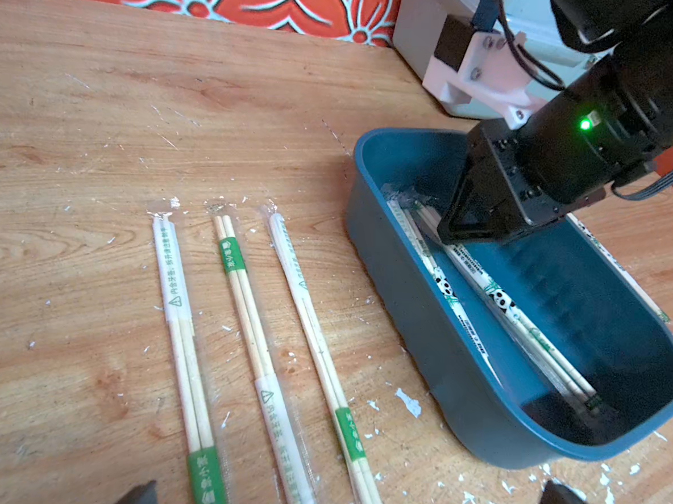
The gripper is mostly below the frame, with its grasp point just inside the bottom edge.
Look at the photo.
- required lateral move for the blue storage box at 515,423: Right.
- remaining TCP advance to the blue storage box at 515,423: 7 centimeters.
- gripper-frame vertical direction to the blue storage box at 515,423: Down.
